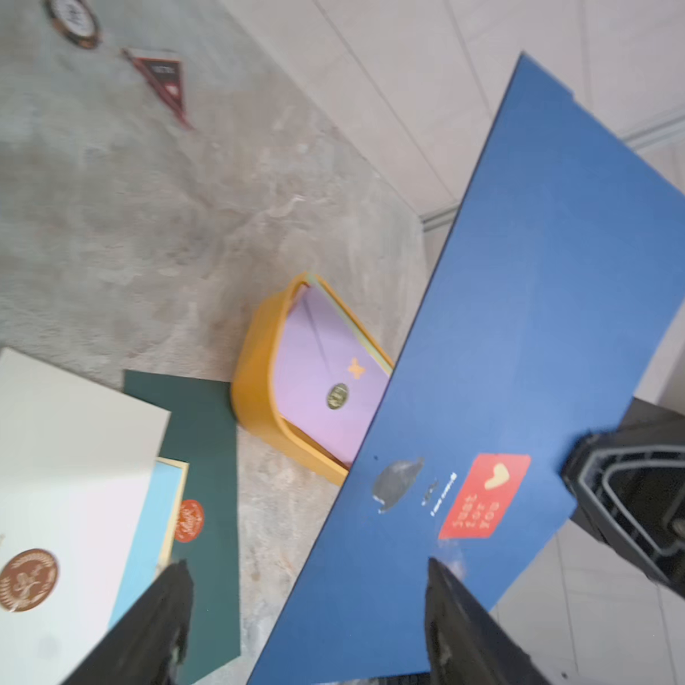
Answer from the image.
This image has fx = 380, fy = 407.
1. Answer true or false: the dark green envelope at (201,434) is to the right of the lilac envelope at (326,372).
False
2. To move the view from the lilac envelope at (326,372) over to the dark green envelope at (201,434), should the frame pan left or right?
Left
